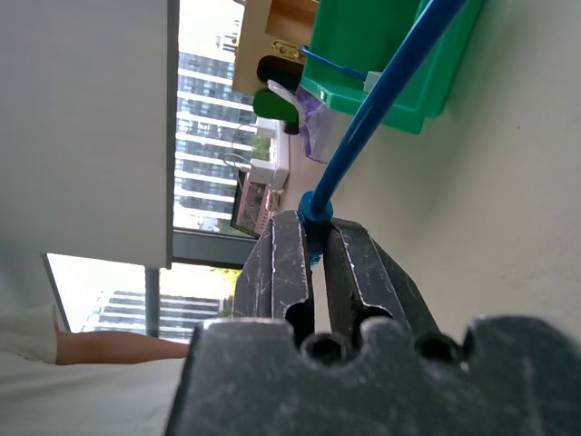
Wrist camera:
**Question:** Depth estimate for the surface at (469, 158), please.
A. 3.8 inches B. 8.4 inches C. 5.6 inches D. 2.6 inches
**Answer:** B

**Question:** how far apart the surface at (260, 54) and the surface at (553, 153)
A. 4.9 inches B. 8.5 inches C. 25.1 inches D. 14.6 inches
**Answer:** D

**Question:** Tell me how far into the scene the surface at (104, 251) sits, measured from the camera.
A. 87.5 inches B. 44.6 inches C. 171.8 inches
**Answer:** B

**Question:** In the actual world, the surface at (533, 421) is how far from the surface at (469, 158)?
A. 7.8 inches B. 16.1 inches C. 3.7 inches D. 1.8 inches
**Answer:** A

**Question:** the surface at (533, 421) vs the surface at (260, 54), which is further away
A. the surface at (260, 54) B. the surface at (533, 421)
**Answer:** A

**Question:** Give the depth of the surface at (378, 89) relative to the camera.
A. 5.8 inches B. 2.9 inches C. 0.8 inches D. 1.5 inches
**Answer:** B

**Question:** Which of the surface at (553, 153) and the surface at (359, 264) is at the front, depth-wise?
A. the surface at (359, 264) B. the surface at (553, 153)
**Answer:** A

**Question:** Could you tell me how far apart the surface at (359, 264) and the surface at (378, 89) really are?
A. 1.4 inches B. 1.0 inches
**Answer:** A

